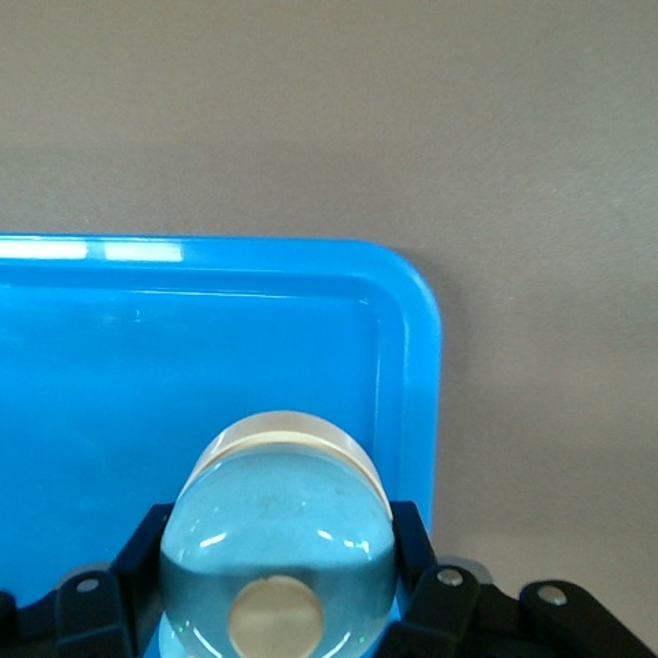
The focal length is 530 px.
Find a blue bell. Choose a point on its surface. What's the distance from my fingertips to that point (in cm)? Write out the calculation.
Where the fingertips would meet: pixel (282, 524), depth ≈ 16.4 cm
Blue bell: pixel (278, 528), depth ≈ 11.5 cm
Ahead = object depth - fingertip depth = 11.5 - 16.4 = -4.9 cm
Right of the fingertips ≈ 0.3 cm
Down from the fingertips ≈ -1.7 cm
Straight-line distance = √(ahead² + right² + down²) = √((-4.9)² + 0.3² + (-1.7)²) = 5.2 cm
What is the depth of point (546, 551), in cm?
23.8
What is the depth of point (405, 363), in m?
0.206
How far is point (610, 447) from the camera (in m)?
0.229
